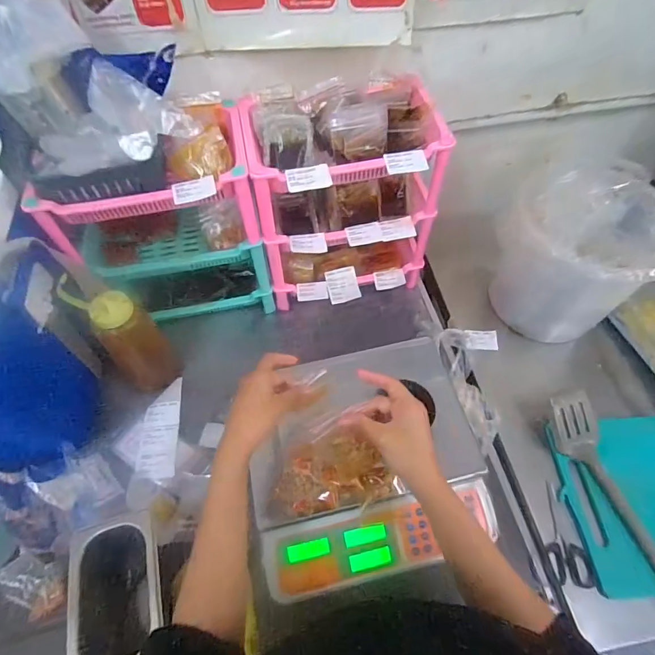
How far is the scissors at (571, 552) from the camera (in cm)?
62.8
